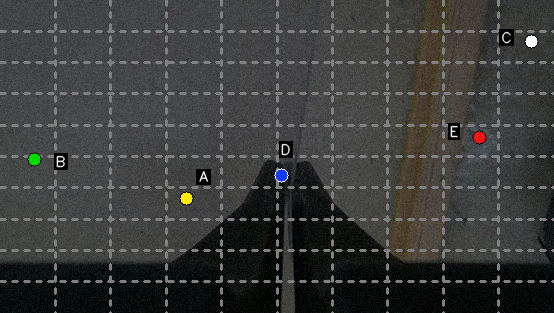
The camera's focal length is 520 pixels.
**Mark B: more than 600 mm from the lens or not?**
No

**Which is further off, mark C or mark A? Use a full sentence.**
Given mark C and mark A, the farther one from the lens is mark A.

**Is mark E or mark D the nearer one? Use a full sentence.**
Of mark E and mark D, the one in front from the camera's view is mark D.

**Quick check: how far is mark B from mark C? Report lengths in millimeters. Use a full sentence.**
As the crow flies, mark B to mark C is 242 mm.

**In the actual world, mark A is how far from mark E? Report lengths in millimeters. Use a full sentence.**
Mark A and mark E are 144 mm apart.

